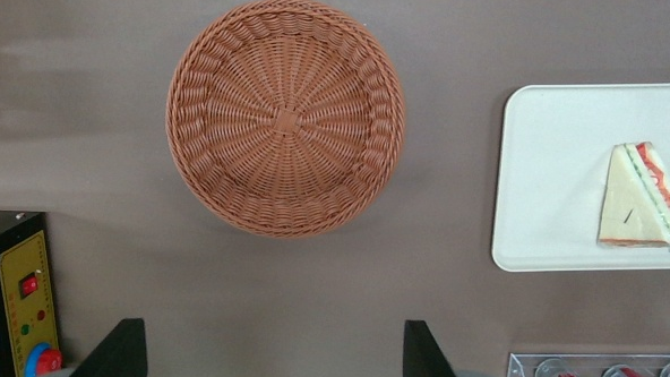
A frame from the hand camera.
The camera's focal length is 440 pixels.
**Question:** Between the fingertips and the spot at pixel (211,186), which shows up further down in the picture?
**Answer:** The fingertips.

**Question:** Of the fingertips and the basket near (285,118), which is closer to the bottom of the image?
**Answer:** The fingertips.

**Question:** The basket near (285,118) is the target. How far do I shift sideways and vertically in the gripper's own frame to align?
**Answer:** 18 mm left / 71 mm up.

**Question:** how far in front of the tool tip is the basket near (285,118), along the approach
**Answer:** About 428 mm.

